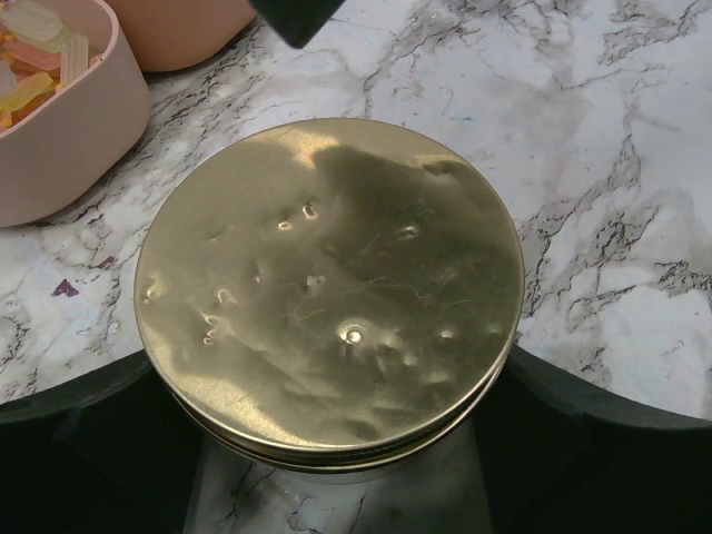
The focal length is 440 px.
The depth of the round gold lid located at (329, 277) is 89 millimetres.
